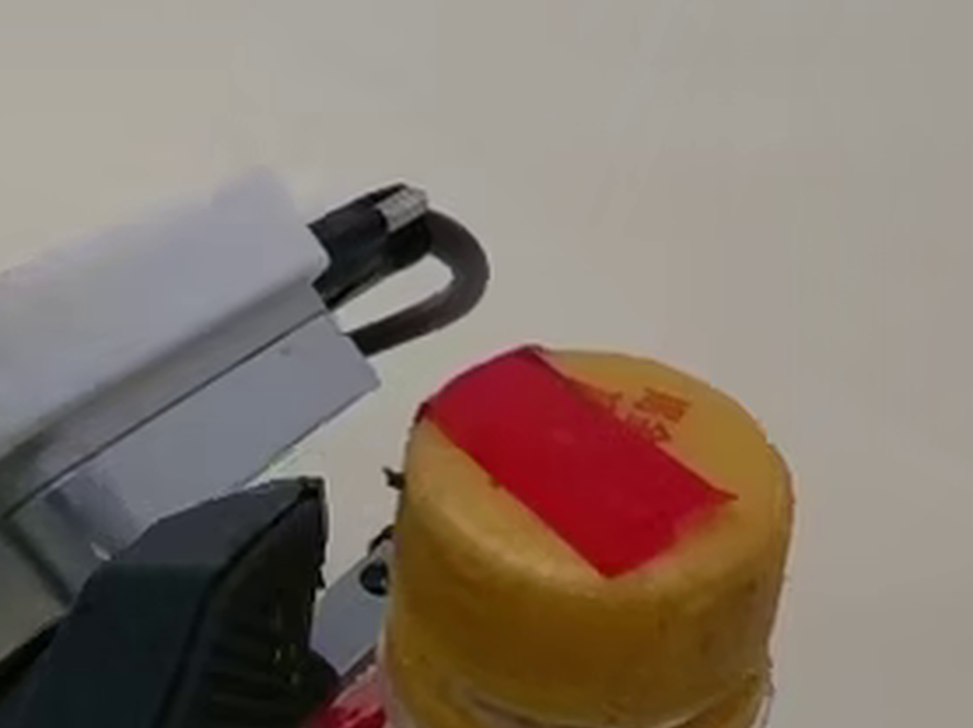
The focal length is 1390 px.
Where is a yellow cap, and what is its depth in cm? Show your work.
Position in the image: (575, 687)
Endpoints: (392, 552), (776, 605)
Size in pixels = √((776 − 392)² + (605 − 552)²) = 388 px
Actual size ≈ 2.7 cm
Distance = focal length × actual size / size in pixels = 1390 × 2.7 / 388 = 9.7 cm
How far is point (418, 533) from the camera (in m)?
0.096
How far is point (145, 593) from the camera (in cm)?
7.9
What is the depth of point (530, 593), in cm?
8.9
